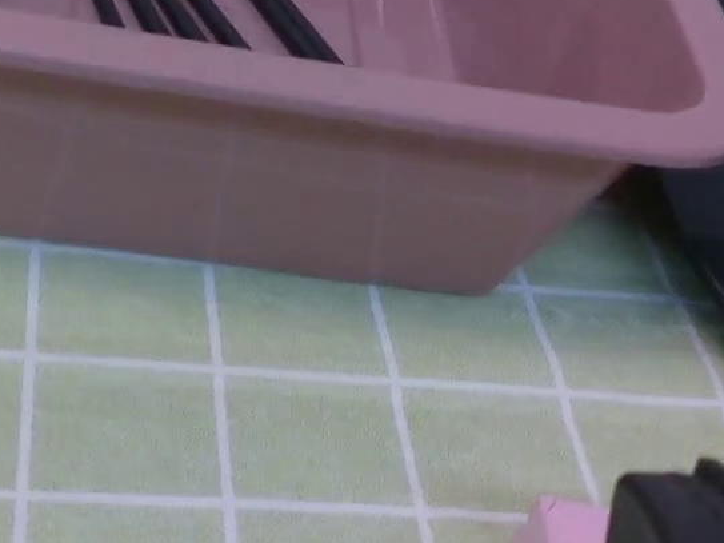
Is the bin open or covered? Open at the top
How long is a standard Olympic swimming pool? 50 meters
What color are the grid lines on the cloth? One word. White
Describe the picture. A pink plastic bin with dark stick-like items inside sits on a green and white checked surface, with a small pink object near a dark gripper part at the lower right.
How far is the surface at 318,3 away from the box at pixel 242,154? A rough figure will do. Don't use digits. Seven inches
